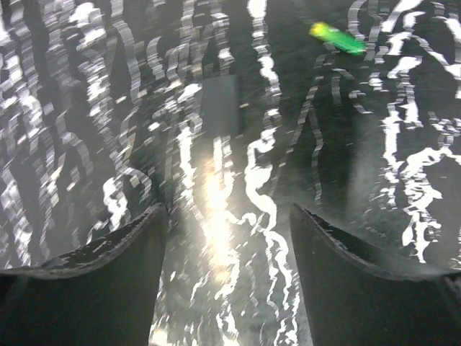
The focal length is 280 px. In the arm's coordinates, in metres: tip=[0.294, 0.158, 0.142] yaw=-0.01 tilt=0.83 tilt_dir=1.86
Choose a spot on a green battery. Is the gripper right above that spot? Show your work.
Green battery: at (337, 37)
Spot straight below the gripper: (273, 184)
Error right in the image ≈ 0.056 m
Error up in the image ≈ 0.126 m
Image right, in the arm's axes = (cos(yaw), sin(yaw)) = (cos(-0.01), sin(-0.01)) = (1.000, -0.010)
Image up, in the arm's axes = (-sin(yaw), cos(yaw)) = (0.010, 1.000)
Move = error right * image right + error up * image up = 0.056 * (1.000, -0.010) + 0.126 * (0.010, 1.000) = (0.057, 0.125) m
Goal = tip + move = (0.294, 0.158) + (0.057, 0.125) = (0.351, 0.283) m
Length of the move = sqrt(0.057^2 + 0.125^2) = 0.137 m
Lined up (within 0.02 m)? 0.137 >= 0.02, so no
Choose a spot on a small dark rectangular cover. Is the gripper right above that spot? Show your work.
Small dark rectangular cover: at (220, 104)
Spot straight below the gripper: (273, 184)
Error right in the image ≈ -0.051 m
Error up in the image ≈ 0.077 m
Image right, in the arm's axes = (cos(yaw), sin(yaw)) = (cos(-0.01), sin(-0.01)) = (1.000, -0.010)
Image up, in the arm's axes = (-sin(yaw), cos(yaw)) = (0.010, 1.000)
Move = error right * image right + error up * image up = -0.051 * (1.000, -0.010) + 0.077 * (0.010, 1.000) = (-0.050, 0.078) m
Goal = tip + move = (0.294, 0.158) + (-0.050, 0.078) = (0.244, 0.236) m
Length of the move = sqrt((-0.050)^2 + 0.078^2) = 0.093 m
Lined up (within 0.02 m)? 0.093 >= 0.02, so no
